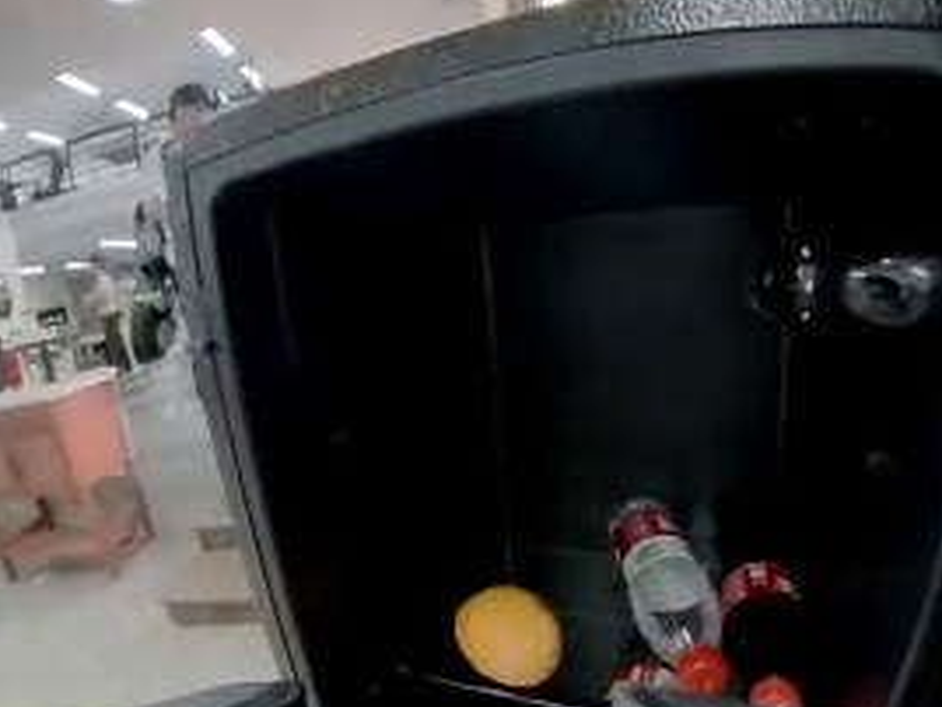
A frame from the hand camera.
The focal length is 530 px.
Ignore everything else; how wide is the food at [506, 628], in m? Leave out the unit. 0.078
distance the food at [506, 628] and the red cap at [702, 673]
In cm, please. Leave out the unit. 13.8
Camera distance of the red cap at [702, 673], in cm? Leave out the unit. 31.3
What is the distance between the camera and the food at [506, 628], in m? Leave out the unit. 0.364
